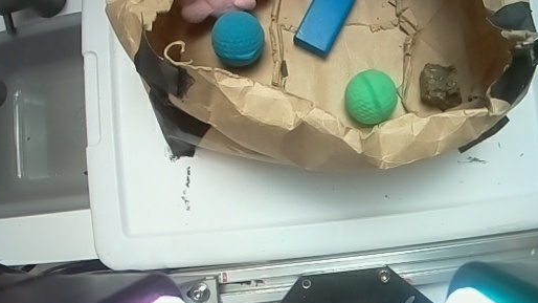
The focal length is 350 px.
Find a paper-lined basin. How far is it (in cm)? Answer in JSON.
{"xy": [292, 121], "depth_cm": 17.0}
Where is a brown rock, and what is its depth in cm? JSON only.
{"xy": [441, 85], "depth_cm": 25.2}
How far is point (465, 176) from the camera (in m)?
0.265
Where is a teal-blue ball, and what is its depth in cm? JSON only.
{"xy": [238, 39], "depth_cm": 24.2}
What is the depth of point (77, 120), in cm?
27.7
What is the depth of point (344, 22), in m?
0.273
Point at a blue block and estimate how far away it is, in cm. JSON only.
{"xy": [328, 15], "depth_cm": 26.2}
